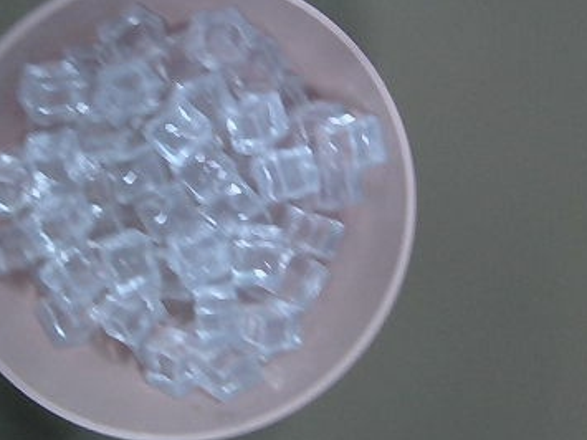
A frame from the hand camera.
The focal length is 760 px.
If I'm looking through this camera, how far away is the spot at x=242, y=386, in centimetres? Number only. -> 35.5
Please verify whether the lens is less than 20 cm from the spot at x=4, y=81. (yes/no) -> no
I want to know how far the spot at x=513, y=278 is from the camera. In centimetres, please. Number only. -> 45.9
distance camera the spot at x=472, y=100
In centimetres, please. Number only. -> 44.3
